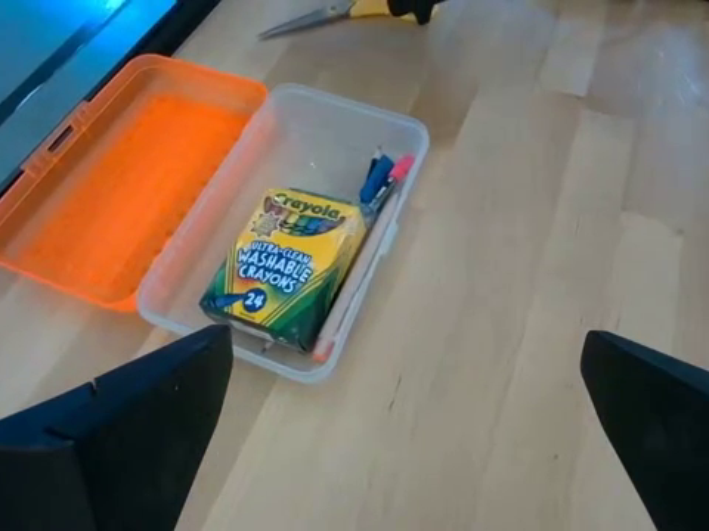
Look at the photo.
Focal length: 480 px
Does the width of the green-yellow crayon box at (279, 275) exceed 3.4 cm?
yes
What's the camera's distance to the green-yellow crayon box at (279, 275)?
about 302 mm
